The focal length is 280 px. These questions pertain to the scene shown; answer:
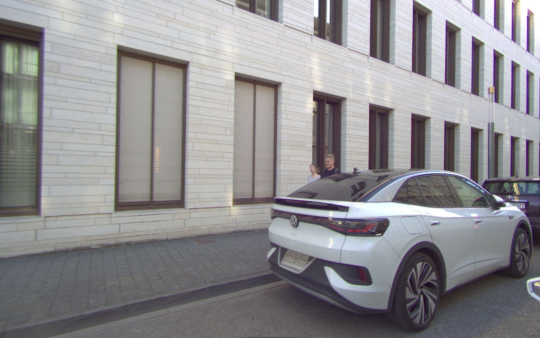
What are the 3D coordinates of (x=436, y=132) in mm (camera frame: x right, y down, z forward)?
(6751, -1531, 11404)

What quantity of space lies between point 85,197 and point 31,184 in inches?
34.4

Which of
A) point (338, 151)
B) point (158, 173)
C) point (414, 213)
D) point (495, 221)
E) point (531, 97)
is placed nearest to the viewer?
point (414, 213)

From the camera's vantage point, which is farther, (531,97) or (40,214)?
(531,97)

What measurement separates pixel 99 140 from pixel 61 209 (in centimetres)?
130

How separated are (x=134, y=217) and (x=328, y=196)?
13.1ft

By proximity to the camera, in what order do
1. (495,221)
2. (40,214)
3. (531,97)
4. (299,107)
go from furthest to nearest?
(531,97), (299,107), (40,214), (495,221)

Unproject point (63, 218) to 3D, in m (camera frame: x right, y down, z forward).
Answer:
(-3.56, 0.78, 4.74)

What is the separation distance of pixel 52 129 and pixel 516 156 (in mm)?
21473

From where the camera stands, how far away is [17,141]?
4905mm

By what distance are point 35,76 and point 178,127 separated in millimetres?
2458

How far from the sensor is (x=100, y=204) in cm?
503

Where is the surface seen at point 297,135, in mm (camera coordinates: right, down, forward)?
(684, -934, 7463)

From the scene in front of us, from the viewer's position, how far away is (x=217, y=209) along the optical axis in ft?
20.5

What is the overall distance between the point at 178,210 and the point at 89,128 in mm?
2196

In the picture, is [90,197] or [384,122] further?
[384,122]

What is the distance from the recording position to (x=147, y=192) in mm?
5690

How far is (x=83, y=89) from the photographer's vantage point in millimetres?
4860

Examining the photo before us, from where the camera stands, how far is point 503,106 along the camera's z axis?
15.3 meters

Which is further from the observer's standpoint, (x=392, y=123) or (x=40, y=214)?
(x=392, y=123)

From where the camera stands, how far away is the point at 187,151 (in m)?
5.89

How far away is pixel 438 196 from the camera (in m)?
3.31

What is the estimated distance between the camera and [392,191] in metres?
2.96
